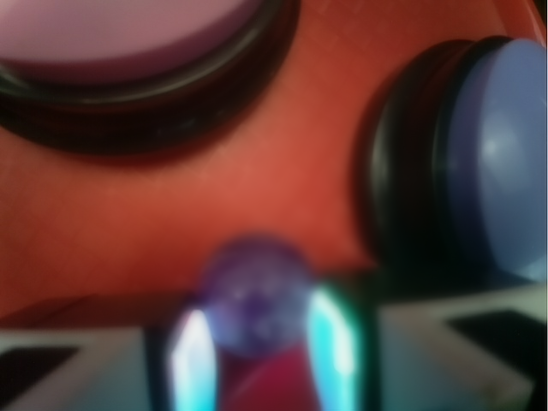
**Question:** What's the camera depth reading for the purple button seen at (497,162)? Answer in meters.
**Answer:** 0.052

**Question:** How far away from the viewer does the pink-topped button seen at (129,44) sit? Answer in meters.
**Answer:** 0.040

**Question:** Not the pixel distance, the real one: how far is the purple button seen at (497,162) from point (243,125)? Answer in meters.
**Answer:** 0.058

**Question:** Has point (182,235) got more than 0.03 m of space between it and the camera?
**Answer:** yes

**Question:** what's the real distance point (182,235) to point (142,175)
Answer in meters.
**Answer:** 0.018

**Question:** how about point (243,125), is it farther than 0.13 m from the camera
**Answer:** no

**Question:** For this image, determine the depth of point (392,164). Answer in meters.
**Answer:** 0.069

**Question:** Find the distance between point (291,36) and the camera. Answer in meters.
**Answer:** 0.068

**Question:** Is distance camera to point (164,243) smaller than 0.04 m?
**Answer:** no

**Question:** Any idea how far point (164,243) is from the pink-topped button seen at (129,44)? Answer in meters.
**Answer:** 0.046

